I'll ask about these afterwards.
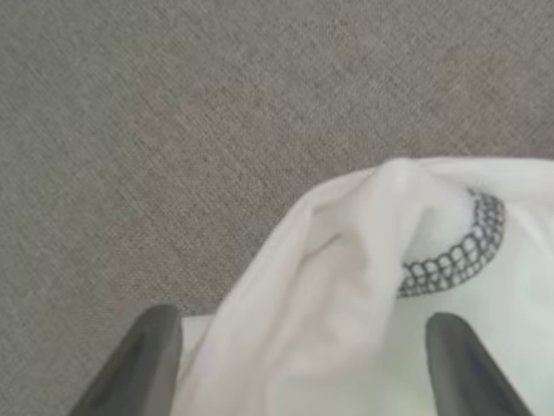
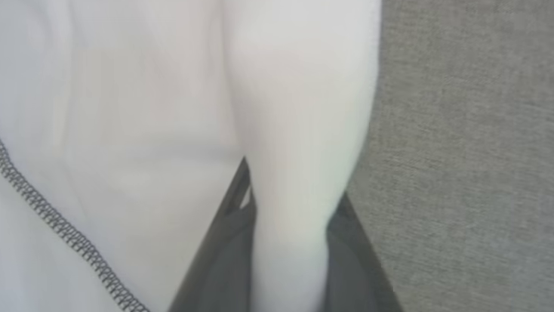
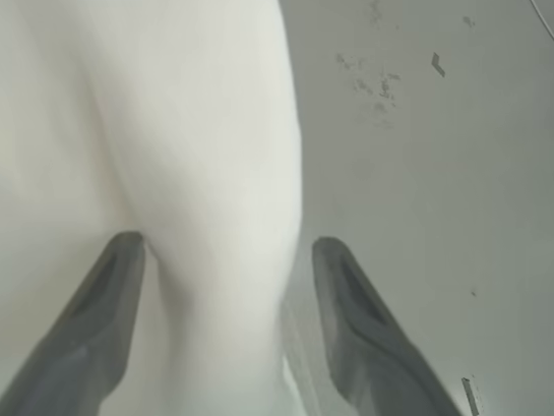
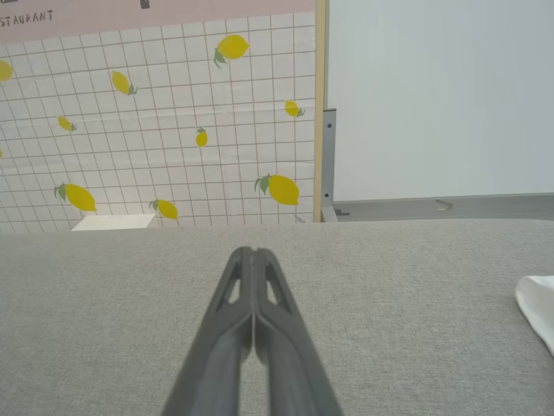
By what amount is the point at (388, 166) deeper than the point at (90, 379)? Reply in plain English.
That's about 87.9 cm.

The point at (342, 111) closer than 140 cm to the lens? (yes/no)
yes

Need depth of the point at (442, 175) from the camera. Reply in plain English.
113.1 cm from the camera.

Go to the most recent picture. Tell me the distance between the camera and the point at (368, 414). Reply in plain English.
About 22.1 cm from the camera.

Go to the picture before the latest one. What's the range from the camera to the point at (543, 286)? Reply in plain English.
Close to 116.4 cm.

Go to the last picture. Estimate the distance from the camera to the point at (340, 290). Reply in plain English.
Close to 32.7 cm.

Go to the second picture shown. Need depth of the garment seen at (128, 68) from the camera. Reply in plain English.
Maybe 12.9 cm.

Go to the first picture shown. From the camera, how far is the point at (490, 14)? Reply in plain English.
Estimated at 17.9 cm.

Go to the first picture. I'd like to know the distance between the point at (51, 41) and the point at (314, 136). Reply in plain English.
It comes to 9.3 cm.

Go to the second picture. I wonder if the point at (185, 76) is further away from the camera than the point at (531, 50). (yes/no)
no

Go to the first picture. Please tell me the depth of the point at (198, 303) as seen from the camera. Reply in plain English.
Close to 16.9 cm.

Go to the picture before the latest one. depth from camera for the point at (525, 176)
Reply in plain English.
124.2 cm or so.

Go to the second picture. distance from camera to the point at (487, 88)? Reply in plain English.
It's 15.6 cm away.

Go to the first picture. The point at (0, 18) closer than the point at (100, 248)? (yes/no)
no

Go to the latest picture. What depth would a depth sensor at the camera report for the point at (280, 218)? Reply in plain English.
Roughly 100.0 cm.

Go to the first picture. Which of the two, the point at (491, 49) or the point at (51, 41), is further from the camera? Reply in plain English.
Probably the point at (51, 41).

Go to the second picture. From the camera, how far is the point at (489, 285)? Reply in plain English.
About 15.3 cm from the camera.

